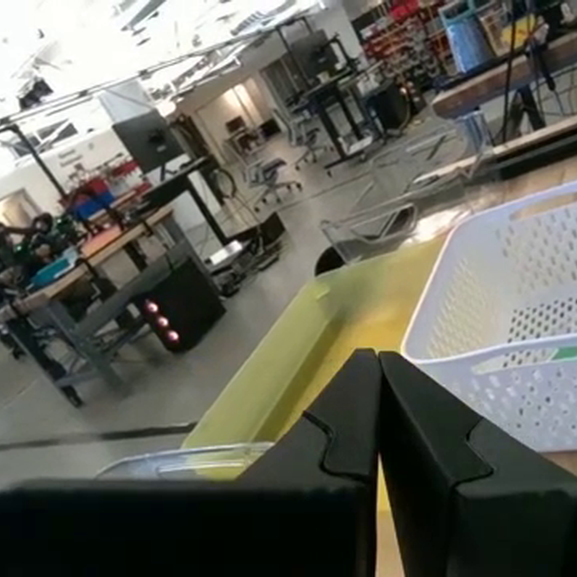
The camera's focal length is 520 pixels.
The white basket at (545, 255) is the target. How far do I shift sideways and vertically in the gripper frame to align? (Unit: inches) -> 6.2 inches right / 2.3 inches down.
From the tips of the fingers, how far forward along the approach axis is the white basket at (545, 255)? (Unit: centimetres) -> Approx. 30.4 centimetres.
